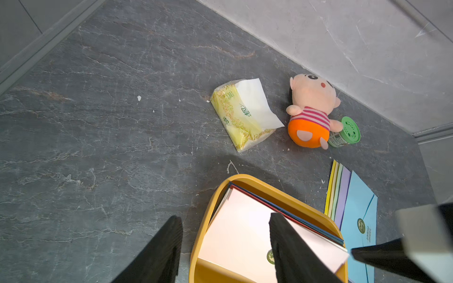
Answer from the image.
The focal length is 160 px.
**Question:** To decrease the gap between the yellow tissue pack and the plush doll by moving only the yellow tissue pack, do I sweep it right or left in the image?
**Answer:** right

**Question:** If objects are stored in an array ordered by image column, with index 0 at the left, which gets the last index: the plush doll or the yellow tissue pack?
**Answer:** the plush doll

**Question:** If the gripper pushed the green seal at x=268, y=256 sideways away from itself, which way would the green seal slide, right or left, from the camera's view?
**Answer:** right

